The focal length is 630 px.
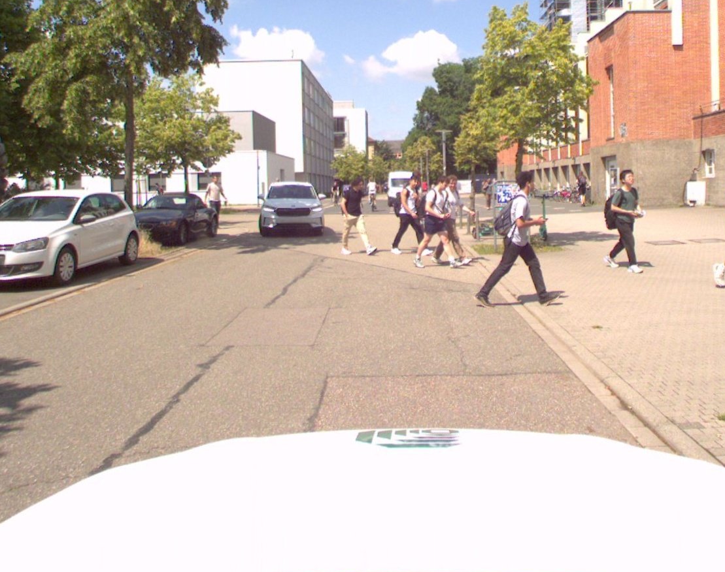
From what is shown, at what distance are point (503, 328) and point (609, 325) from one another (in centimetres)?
114

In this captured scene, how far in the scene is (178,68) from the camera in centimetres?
1435

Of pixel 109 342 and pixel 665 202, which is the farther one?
pixel 665 202

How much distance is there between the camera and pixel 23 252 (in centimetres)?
937

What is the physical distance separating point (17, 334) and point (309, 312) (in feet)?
10.4

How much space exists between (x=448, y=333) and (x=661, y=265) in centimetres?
686

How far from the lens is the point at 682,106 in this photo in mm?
27349

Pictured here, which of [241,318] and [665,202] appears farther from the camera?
[665,202]

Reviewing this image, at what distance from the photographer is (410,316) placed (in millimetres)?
7724

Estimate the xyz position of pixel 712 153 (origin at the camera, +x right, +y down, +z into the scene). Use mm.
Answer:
(15529, -5772, 26672)

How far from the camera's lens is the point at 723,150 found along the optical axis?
25152 mm

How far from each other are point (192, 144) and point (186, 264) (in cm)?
2174

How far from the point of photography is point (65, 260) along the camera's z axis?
33.0ft

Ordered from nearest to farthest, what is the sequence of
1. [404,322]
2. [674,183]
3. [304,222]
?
[404,322], [304,222], [674,183]

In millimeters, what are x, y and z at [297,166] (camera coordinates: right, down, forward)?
(-7288, -13629, 71807)

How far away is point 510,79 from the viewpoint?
535 inches

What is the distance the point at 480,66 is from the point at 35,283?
9559mm

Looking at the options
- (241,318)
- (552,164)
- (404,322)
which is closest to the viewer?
(404,322)

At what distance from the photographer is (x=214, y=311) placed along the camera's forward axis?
8144mm

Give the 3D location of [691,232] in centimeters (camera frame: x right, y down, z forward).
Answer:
(909, -147, 1692)

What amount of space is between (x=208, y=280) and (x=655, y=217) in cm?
1836

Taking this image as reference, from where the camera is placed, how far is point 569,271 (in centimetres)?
1098

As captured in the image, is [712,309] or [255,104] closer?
[712,309]
